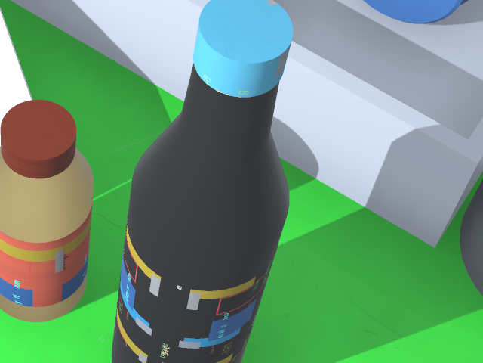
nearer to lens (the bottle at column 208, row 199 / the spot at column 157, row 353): The bottle at column 208, row 199
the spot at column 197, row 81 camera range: 40.1 cm
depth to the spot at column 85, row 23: 66.2 cm
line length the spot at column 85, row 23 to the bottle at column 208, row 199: 25.8 cm
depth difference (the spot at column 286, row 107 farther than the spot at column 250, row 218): 17.7 cm
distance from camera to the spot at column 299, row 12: 70.7 cm
